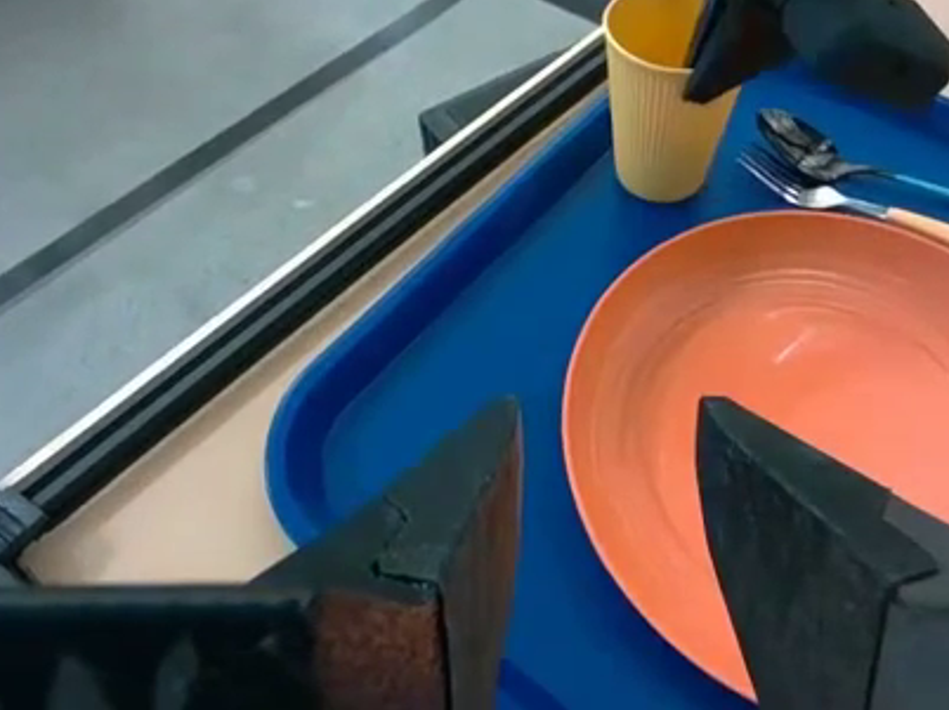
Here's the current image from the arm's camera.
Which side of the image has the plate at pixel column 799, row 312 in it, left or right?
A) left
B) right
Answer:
B
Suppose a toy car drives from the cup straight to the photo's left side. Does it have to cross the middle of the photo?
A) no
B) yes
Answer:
B
